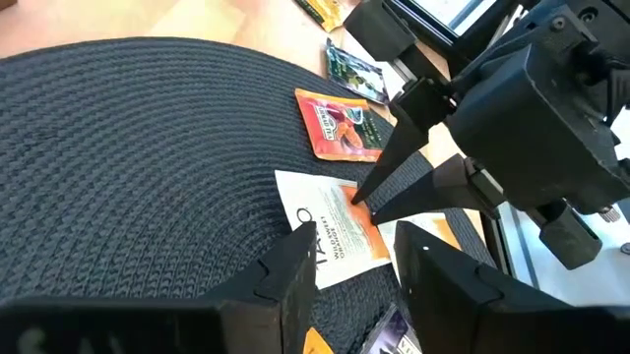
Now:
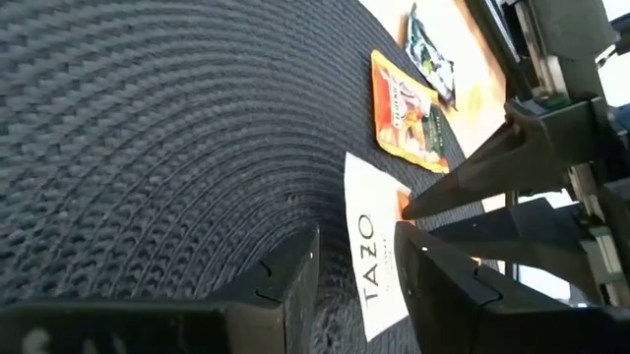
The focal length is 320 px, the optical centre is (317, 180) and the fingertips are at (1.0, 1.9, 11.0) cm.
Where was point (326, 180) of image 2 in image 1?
[276, 195]
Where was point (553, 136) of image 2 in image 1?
[408, 111]
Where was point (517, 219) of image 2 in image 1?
[435, 178]
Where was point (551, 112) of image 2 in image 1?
[404, 95]
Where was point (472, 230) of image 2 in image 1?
[403, 197]
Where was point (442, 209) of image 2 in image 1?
[372, 189]
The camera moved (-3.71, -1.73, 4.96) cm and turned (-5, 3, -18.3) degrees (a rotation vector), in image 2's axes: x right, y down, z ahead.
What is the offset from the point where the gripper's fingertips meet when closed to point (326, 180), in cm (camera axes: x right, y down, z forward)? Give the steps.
Match in image 1: (276, 195)
Lens distortion: small
Corrected for the turn = (276, 195) rotated by (5, -3, 18.3) degrees = (261, 151)
Parallax in x = 261 − 326 = -65 px
Pixels from centre = 261 − 317 = -56 px
Depth = (focal length × move right − pixels from centre × move ahead) / parallax = (320 × (-3.71) − (-56) × 4.96) / (-65) = (-1187.2 − (-277.76)) / (-65) = -909.44 / (-65) = 14.0 cm
Right of the camera = (x − centre x) × depth / focal length = (326 − 317) × 14.0 / 320 = 0.4 cm
Down from the camera = (y − centre y) × depth / focal length = (180 − 180) × 14.0 / 320 = 0.0 cm
Offset = (right, down, depth) − fingertips = (0.4, 0.0, 14.0) − (1.0, 1.9, 11.0) = (-0.6, -1.9, 3.0) cm
Between the fingers? no
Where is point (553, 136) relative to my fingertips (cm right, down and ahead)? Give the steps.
Match in image 1: (408, 111)
Lens distortion: small
Corrected for the turn = (408, 111) rotated by (5, -3, 18.3) degrees = (413, 113)
Parallax in x = 413 − 553 = -140 px
Pixels from centre = 413 − 317 = 96 px
Depth = (focal length × move right − pixels from centre × move ahead) / parallax = (320 × (-3.71) − 96 × 4.96) / (-140) = (-1187.2 − 476.16) / (-140) = -1663.36 / (-140) = 11.9 cm
Right of the camera = (x − centre x) × depth / focal length = (553 − 317) × 11.9 / 320 = 8.8 cm
Down from the camera = (y − centre y) × depth / focal length = (136 − 180) × 11.9 / 320 = -1.6 cm
Offset = (right, down, depth) − fingertips = (8.8, -1.6, 11.9) − (1.0, 1.9, 11.0) = (7.8, -3.5, 0.9) cm
Between the fingers? no
